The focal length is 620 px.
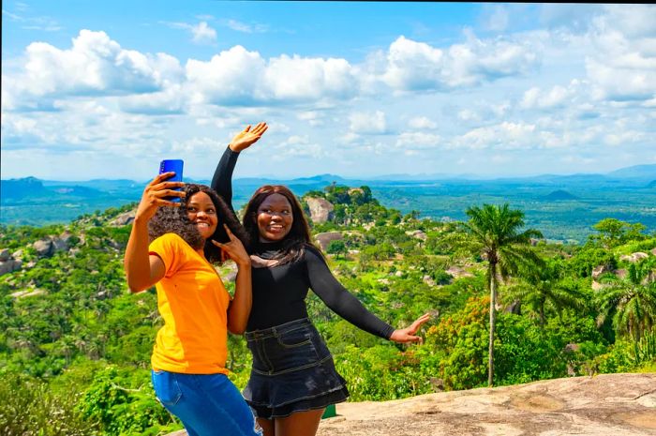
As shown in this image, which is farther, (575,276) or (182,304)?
(575,276)

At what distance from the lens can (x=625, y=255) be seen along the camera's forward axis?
4872 cm

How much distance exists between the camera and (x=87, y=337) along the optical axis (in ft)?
170

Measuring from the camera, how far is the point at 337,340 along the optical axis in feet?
137

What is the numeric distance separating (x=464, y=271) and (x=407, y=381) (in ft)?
168

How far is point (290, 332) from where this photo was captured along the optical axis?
290 centimetres

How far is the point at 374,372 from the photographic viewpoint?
82.3ft

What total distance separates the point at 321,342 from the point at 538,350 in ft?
84.1

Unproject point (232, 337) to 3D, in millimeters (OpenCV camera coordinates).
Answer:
(-4753, 5947, 30875)

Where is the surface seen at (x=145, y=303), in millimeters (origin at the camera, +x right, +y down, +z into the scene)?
(-18235, 8532, 61812)

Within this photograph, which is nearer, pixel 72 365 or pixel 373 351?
pixel 373 351

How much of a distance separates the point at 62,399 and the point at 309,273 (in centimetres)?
666

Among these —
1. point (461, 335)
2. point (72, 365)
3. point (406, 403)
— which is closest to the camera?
point (406, 403)

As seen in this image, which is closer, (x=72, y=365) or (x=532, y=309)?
(x=532, y=309)

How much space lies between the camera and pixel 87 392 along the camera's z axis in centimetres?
1051

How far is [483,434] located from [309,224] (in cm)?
296

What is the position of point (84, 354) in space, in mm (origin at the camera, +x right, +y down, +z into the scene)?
(-19582, 11017, 49750)

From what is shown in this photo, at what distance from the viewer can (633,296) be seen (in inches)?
1166

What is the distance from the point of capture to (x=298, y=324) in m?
2.91

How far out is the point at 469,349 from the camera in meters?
24.8

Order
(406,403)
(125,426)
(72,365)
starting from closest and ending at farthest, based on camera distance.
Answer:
1. (406,403)
2. (125,426)
3. (72,365)

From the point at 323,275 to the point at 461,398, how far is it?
173 inches

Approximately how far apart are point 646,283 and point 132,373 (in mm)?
27458
